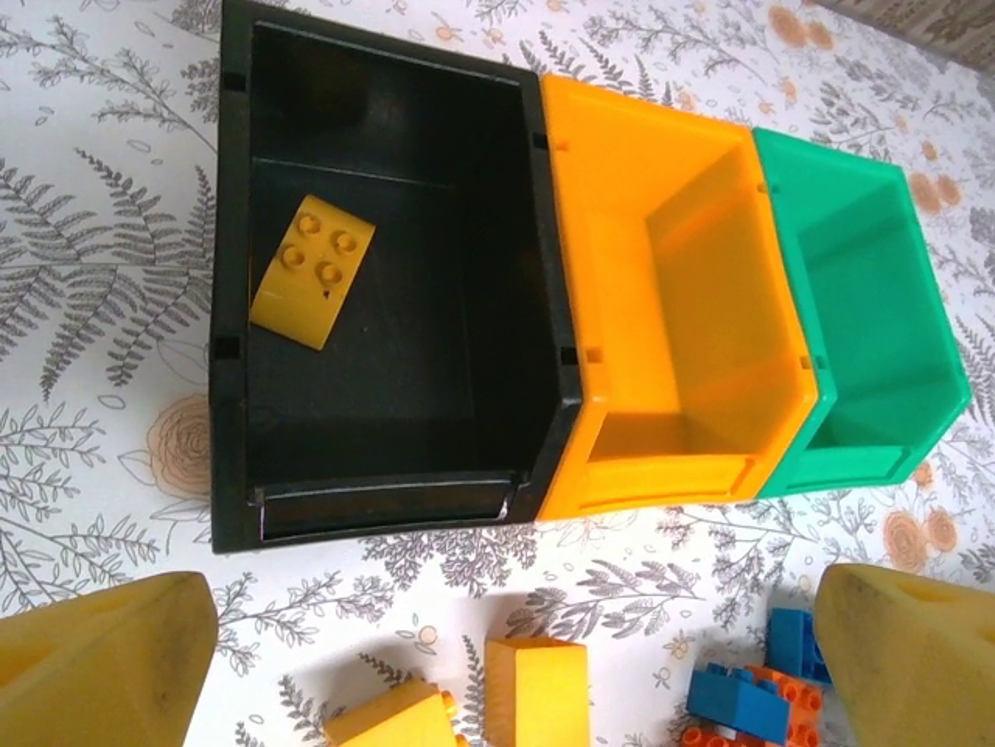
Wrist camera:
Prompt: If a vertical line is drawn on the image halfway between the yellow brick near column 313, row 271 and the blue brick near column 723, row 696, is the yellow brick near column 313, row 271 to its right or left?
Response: left

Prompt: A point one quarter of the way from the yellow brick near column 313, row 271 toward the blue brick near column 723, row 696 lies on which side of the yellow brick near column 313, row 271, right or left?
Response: right

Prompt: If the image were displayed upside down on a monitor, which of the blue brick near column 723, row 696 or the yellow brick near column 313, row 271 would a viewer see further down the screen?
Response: the yellow brick

